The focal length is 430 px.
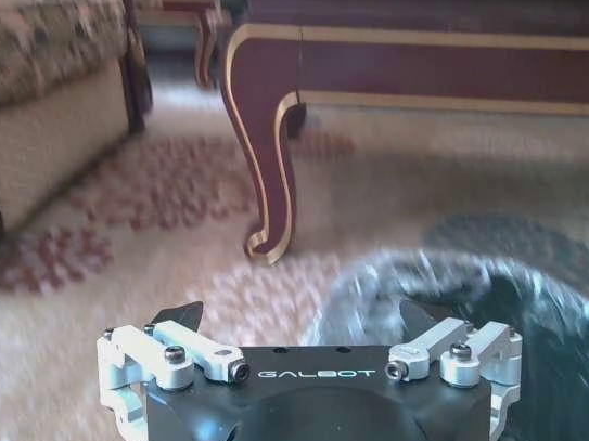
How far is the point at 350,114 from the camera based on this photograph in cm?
171.6

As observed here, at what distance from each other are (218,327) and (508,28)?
1.968 ft

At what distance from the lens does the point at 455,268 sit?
0.36 metres

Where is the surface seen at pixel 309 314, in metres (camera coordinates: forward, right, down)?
(0.692, 0.024, 0.152)

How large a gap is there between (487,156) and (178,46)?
67.68 inches

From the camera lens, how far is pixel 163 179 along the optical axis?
3.633 feet

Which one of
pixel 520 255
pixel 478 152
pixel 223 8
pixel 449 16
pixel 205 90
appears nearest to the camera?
pixel 449 16

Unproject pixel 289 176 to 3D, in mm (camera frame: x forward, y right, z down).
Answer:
(729, -9, -76)

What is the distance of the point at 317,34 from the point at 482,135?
1.13m

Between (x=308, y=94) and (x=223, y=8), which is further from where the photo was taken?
(x=223, y=8)

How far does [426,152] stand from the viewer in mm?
1366

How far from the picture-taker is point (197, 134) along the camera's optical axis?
142.3cm

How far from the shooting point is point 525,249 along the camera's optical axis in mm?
887

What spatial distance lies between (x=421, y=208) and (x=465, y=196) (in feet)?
0.49

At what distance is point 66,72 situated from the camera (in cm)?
83.8

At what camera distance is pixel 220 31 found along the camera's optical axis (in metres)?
1.52

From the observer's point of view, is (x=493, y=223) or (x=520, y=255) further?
(x=493, y=223)

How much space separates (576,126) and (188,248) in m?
1.62

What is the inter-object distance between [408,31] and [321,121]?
39.88 inches

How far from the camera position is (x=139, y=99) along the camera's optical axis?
132.6 cm

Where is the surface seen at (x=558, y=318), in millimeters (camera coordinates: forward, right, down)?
(338, 205, 76)

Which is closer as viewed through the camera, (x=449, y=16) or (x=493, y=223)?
(x=449, y=16)

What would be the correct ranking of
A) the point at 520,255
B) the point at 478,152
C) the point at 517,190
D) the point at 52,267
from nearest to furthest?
1. the point at 52,267
2. the point at 520,255
3. the point at 517,190
4. the point at 478,152
